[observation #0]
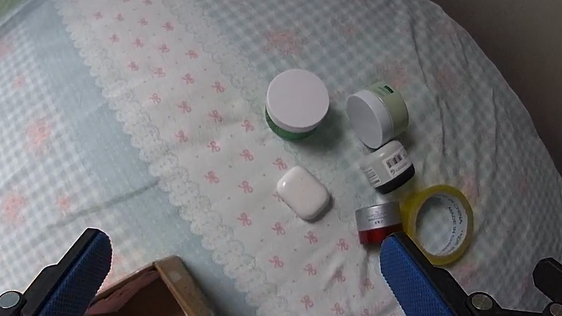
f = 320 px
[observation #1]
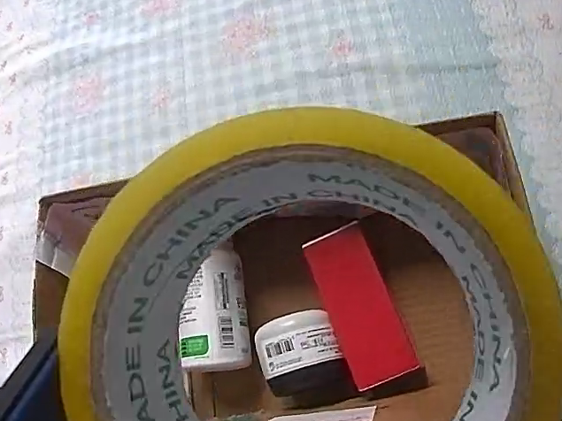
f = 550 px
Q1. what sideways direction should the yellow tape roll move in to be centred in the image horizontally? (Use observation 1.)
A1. Right

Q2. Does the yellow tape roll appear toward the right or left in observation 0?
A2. Right

